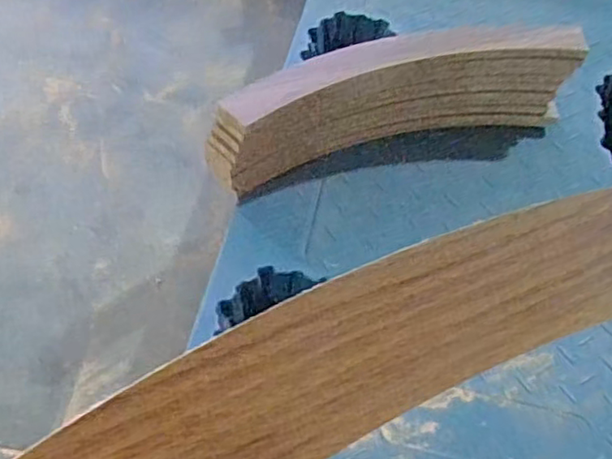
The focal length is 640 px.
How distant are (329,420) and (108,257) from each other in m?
0.70

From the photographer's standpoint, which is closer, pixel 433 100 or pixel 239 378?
pixel 239 378

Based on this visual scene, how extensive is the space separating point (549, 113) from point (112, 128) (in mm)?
617

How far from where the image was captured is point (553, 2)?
3.407 ft

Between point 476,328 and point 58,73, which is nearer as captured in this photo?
point 476,328

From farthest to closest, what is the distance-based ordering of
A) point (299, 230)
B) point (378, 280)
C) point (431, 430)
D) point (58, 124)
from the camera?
point (58, 124) > point (299, 230) > point (431, 430) > point (378, 280)

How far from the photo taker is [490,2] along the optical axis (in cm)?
99.8

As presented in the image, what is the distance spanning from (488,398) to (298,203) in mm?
292

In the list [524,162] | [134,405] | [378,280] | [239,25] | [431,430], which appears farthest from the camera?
[239,25]

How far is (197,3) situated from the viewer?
3.745 feet

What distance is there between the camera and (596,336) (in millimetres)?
659

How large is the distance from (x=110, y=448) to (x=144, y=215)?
738 mm

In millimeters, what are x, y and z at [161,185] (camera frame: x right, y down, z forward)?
(-207, -63, 907)

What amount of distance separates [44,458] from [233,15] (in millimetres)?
1059

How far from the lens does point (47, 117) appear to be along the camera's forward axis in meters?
0.96

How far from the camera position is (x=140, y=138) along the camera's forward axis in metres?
0.95

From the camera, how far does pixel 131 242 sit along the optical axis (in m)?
0.85

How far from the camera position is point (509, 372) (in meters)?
0.63

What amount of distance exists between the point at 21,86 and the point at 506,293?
0.98 meters

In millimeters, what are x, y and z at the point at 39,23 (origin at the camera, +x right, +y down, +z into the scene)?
(-456, -351, 1082)

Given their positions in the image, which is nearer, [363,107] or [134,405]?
[134,405]

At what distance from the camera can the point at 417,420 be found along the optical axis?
1.946ft

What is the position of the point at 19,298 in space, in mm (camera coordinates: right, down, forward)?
(-360, 87, 791)
